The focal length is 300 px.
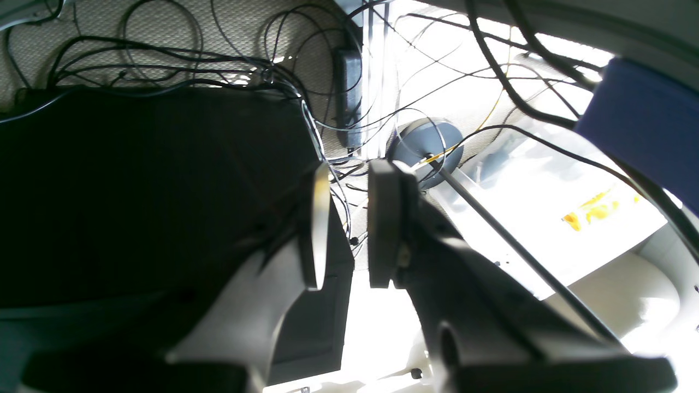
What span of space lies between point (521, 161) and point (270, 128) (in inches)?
27.46

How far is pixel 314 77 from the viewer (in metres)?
0.599

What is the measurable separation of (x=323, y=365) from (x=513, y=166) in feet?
2.421

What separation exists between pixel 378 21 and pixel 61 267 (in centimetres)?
58.8

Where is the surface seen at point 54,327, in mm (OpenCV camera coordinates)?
(-222, 95, 214)

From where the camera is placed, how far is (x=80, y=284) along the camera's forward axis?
0.219m

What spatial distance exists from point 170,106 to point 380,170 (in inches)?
19.37

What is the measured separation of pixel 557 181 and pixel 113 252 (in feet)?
2.881

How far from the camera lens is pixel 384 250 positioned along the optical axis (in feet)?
0.308

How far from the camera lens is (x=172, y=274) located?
232 millimetres

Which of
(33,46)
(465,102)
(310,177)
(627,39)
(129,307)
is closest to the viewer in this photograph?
(310,177)

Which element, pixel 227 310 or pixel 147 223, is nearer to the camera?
pixel 227 310

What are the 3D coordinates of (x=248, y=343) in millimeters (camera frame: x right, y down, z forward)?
(-24, 33, 68)

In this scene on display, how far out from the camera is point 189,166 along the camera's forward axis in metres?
0.340

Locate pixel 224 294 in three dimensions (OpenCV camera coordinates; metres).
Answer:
(-0.027, 0.020, 0.062)

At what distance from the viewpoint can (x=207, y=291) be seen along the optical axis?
62mm

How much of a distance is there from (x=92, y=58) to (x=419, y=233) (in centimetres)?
66.7

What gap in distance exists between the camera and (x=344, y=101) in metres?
0.627

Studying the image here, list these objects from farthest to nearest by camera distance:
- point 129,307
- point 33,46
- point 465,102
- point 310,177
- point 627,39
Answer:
1. point 465,102
2. point 33,46
3. point 129,307
4. point 627,39
5. point 310,177

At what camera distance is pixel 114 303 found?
216 mm

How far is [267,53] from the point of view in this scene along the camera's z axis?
0.558 metres

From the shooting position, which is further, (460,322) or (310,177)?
(310,177)
